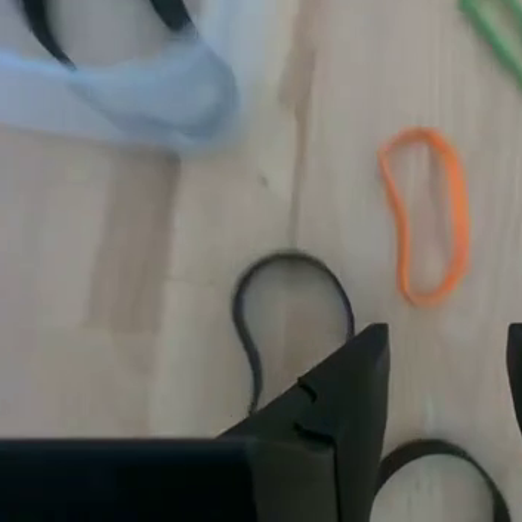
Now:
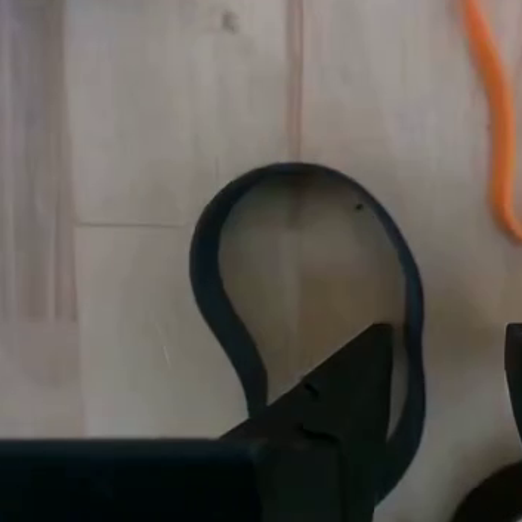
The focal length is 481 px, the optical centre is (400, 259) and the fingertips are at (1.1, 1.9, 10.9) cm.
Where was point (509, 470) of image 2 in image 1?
[409, 445]
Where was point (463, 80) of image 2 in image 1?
[384, 215]
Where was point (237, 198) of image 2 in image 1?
[258, 268]
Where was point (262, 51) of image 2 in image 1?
[279, 196]
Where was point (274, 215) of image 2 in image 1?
[277, 282]
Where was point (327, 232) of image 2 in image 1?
[306, 295]
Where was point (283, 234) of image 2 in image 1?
[281, 294]
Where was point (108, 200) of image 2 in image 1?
[188, 268]
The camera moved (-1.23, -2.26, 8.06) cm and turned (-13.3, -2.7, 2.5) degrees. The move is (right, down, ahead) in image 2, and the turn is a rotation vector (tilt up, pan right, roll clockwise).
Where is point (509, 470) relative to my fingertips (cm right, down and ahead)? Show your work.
Match in image 1: (409, 445)
Lens distortion: small
Corrected for the turn = (409, 445) rotated by (13.3, 2.7, -2.5) degrees = (436, 325)
Shift in y = 325 − 470 = -145 px
Pixels from centre = 325 − 259 = 66 px
Depth = (focal length × move down − pixels from centre × move ahead) / shift = (481 × (-2.26) − 66 × 8.06) / (-145) = (-1087.06 − 531.96) / (-145) = -1619.02 / (-145) = 11.2 cm
Right of the camera = (x − centre x) × depth / focal length = (509 − 400) × 11.2 / 481 = 2.5 cm
Down from the camera = (y − centre y) × depth / focal length = (470 − 259) × 11.2 / 481 = 4.9 cm
Offset = (right, down, depth) − fingertips = (2.5, 4.9, 11.2) − (1.1, 1.9, 10.9) = (1.4, 3.0, 0.3) cm
If I closed now, would that point be between the fingertips? no
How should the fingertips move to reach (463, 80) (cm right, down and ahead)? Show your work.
Match in image 1: (384, 215)
Lens distortion: small
Corrected for the turn = (384, 215) rotated by (13.3, 2.7, -2.5) degrees = (402, 98)
Shift in x = 402 − 463 = -61 px
Pixels from centre = 402 − 400 = 2 px
Depth = (focal length × move right − pixels from centre × move ahead) / shift = (481 × (-1.23) − 2 × 8.06) / (-61) = (-591.63 − 16.12) / (-61) = -607.75 / (-61) = 10.0 cm
Right of the camera = (x − centre x) × depth / focal length = (463 − 400) × 10.0 / 481 = 1.3 cm
Down from the camera = (y − centre y) × depth / focal length = (80 − 259) × 10.0 / 481 = -3.7 cm
Offset = (right, down, depth) − fingertips = (1.3, -3.7, 10.0) − (1.1, 1.9, 10.9) = (0.2, -5.6, -0.9) cm
If I closed now, would that point be between the fingertips? no
